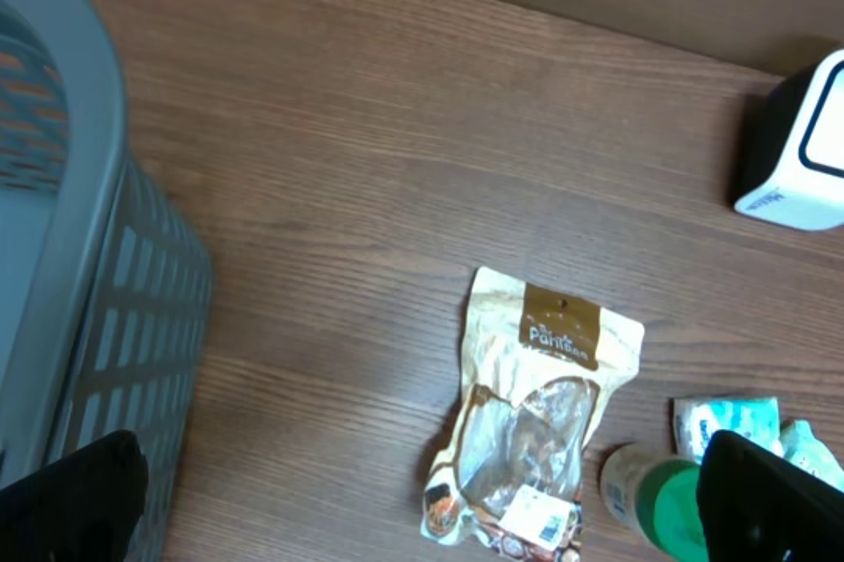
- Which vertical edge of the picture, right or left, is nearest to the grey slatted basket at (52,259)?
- left
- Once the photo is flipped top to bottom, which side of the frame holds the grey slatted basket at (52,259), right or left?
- left
